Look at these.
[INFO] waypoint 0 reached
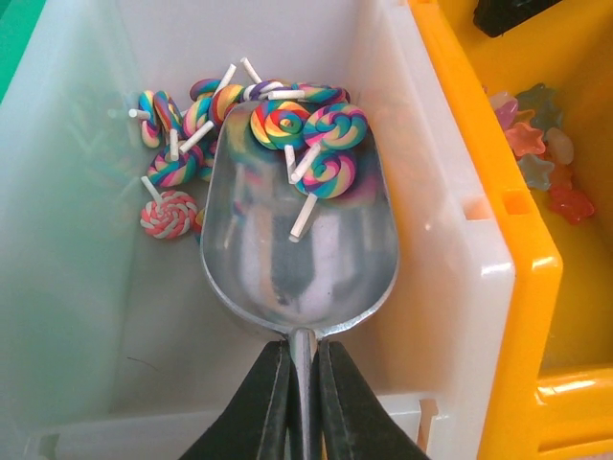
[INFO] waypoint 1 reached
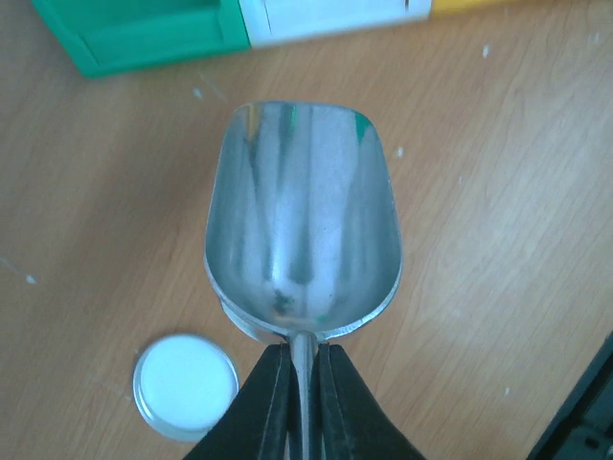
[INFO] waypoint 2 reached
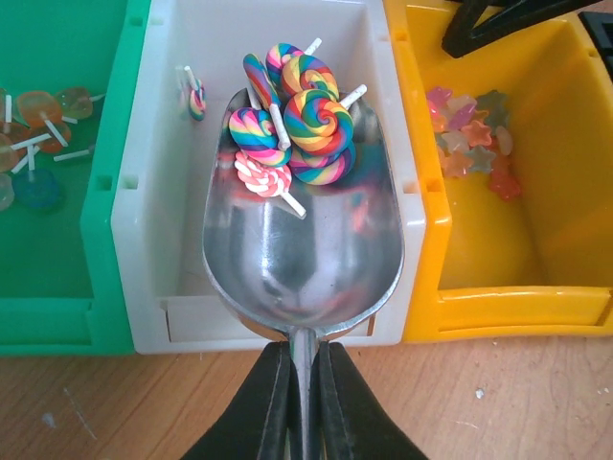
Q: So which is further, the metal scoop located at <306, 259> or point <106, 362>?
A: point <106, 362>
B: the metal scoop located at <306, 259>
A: A
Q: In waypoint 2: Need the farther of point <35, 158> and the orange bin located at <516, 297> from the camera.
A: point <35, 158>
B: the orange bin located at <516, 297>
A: A
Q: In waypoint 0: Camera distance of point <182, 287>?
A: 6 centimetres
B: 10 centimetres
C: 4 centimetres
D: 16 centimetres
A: D
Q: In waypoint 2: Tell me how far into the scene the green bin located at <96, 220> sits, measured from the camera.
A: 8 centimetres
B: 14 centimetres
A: B
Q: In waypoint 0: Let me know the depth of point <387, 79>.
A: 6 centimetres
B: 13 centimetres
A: B
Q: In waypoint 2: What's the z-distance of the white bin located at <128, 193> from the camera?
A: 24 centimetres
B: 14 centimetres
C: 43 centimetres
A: B
